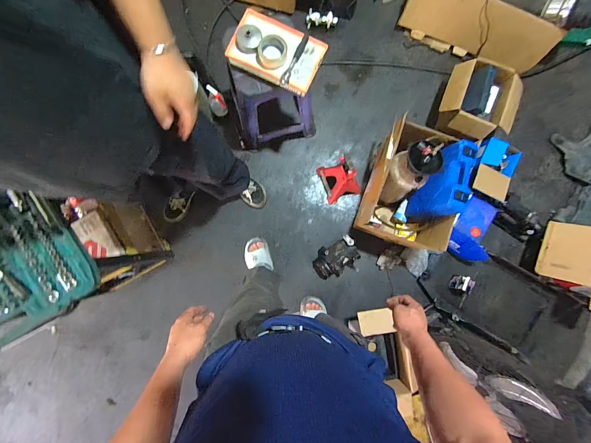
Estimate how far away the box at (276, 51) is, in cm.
100.6
